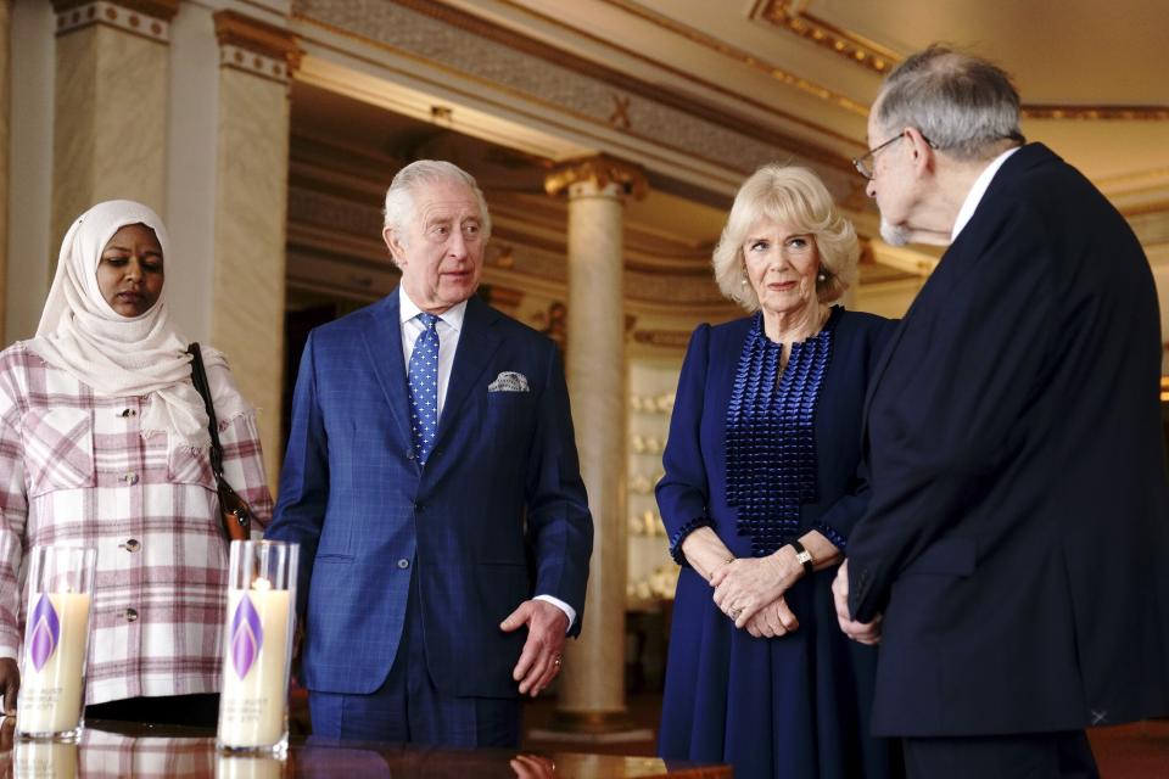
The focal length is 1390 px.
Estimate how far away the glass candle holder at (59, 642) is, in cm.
177.7
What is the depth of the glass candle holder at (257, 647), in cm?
156.4
